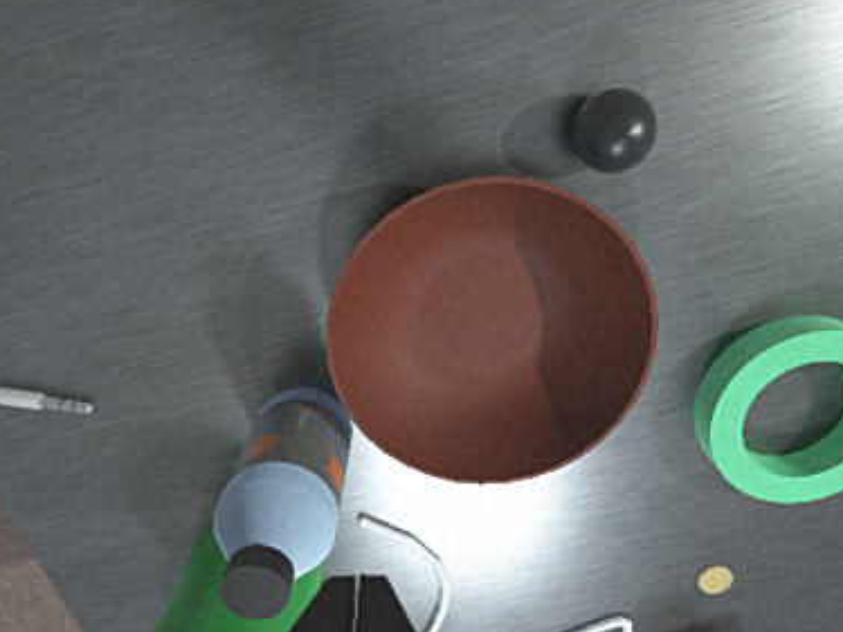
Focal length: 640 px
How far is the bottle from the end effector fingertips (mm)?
Roughly 173 mm.
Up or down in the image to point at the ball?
Direction: up.
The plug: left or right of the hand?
Left, I think.
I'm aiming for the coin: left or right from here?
I'm going with right.
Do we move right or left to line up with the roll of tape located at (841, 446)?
Easy: right.
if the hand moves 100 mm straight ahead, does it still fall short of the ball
Yes
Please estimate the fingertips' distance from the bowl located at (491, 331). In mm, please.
About 253 mm.
